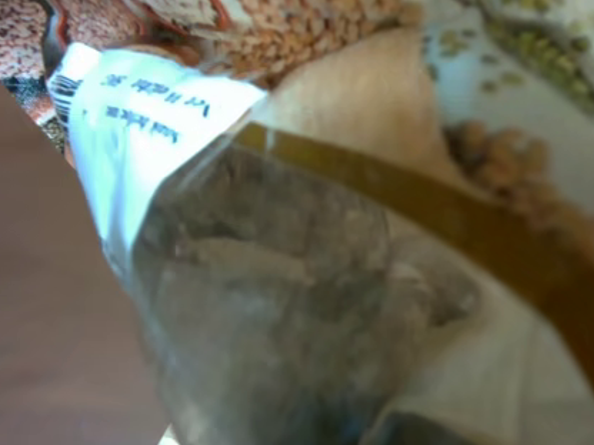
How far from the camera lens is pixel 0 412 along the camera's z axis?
36.8 centimetres

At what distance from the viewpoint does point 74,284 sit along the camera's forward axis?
0.432 m

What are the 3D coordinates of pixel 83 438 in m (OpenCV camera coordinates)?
(-0.157, 0.161, 0.362)

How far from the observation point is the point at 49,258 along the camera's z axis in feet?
1.455

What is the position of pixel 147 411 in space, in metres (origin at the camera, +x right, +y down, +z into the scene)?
(-0.115, 0.148, 0.376)

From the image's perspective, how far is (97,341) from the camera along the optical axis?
1.326 feet

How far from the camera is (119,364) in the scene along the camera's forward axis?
39.5cm

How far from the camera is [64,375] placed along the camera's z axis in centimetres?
38.7

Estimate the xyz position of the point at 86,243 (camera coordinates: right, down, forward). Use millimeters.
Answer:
(-193, 19, 456)

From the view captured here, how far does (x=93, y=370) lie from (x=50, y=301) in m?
0.075

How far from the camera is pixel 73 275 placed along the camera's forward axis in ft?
1.431

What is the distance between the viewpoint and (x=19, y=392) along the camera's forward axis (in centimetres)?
37.8

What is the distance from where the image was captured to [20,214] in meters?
0.467
